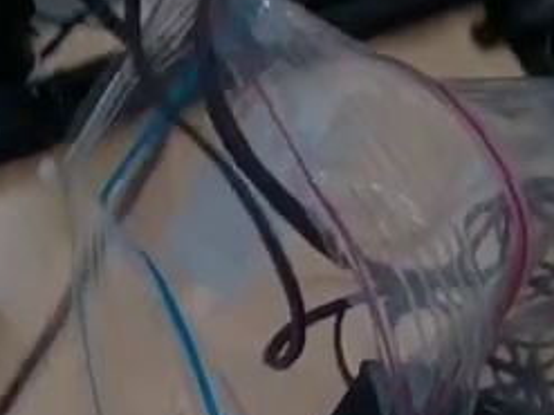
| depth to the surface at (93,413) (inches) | 15.4 |
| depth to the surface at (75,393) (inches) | 16.0 |
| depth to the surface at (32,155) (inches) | 22.7 |
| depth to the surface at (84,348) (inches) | 16.6 |
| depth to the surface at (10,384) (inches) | 16.8 |
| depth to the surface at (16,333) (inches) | 17.8 |
